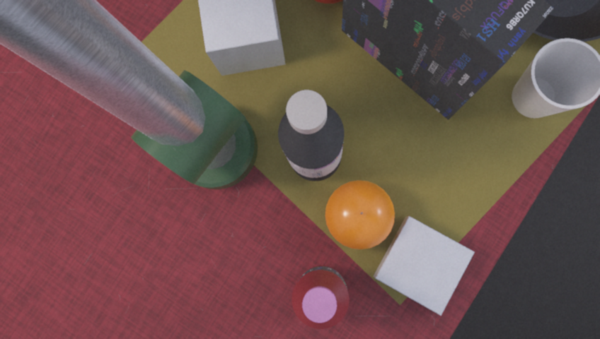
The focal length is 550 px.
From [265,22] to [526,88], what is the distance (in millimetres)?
277

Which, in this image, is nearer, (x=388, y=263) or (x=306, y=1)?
(x=388, y=263)

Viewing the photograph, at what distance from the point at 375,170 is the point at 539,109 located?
184 millimetres

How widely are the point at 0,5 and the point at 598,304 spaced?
1.350 metres

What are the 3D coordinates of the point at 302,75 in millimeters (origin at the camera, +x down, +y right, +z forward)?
(-111, 3, 645)

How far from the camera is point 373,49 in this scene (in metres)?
0.619

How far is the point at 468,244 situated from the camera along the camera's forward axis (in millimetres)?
612

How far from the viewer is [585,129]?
130.9cm

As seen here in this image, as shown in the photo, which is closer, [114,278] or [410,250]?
[410,250]

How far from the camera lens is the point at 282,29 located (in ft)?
2.145

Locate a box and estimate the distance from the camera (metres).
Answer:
[424,265], 0.583 metres

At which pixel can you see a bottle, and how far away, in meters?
(320, 297), 0.480 meters

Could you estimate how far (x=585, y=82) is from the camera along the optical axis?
0.563 m

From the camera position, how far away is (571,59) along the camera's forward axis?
22.35 inches

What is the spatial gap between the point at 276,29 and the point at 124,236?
294 millimetres

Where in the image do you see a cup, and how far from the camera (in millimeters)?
[558,79], 606 millimeters

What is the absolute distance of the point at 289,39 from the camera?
65.2 cm

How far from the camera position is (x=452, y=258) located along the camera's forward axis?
22.92 inches

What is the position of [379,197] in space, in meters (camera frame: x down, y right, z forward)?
(0.029, 0.082, 0.564)
